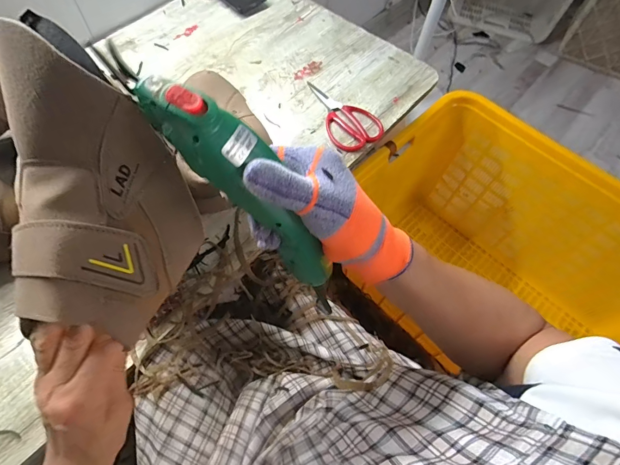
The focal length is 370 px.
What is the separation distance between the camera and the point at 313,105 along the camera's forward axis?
2.373 ft

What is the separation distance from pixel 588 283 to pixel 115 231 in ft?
3.855

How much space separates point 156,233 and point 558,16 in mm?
2047

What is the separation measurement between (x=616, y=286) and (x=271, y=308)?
0.921 metres

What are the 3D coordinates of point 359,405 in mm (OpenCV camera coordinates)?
(46, 165, 357)

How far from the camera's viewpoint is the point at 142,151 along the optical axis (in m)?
0.247

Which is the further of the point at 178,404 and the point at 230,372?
the point at 230,372

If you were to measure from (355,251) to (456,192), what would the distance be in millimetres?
993

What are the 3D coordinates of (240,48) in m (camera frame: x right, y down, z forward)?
(-0.153, -0.398, 0.792)

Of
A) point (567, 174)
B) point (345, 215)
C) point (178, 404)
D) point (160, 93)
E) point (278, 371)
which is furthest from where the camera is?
point (567, 174)

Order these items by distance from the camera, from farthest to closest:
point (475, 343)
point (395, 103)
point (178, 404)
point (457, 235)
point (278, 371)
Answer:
point (457, 235) → point (395, 103) → point (278, 371) → point (178, 404) → point (475, 343)

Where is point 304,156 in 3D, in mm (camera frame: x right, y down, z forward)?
(-5, -56, 274)

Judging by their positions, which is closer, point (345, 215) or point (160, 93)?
point (160, 93)

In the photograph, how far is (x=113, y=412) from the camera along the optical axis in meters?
0.267

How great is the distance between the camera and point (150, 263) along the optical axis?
265 millimetres

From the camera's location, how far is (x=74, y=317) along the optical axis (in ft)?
0.784

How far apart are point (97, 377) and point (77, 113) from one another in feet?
0.580

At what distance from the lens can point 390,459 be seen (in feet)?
0.811

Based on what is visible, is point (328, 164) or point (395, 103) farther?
point (395, 103)

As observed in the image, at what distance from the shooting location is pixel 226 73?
2.490ft

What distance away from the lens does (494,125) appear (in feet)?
3.136

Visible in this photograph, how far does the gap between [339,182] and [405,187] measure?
0.942m

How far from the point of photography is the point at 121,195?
0.253 m
